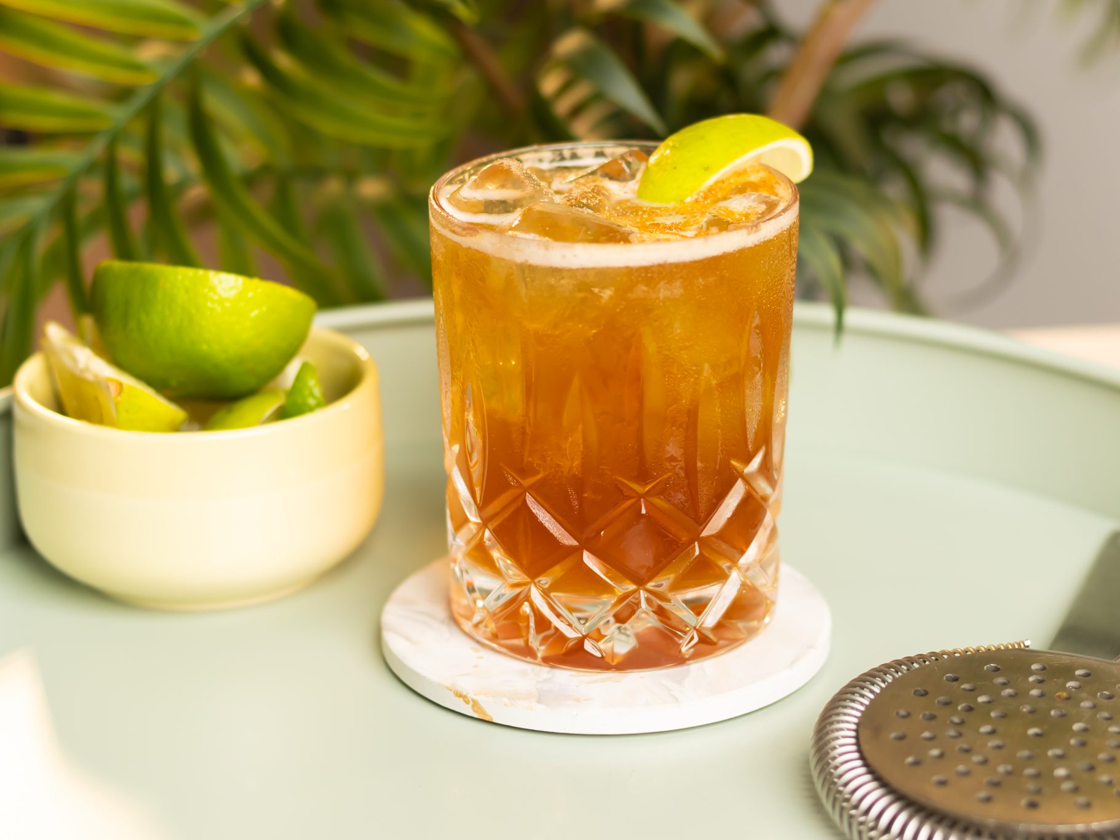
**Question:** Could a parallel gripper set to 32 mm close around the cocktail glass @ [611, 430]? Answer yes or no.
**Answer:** No

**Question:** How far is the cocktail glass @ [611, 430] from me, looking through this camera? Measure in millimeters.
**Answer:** The camera is 444 mm from the cocktail glass @ [611, 430].

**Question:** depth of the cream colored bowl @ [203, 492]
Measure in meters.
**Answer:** 0.471 m, roughly.

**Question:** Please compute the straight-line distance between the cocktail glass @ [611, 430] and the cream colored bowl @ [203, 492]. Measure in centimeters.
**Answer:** Just about 10.2 cm.

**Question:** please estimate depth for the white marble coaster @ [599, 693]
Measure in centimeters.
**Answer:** 44.2 cm from the camera.

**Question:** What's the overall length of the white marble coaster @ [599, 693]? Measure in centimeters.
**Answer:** It measures roughly 9.6 cm.

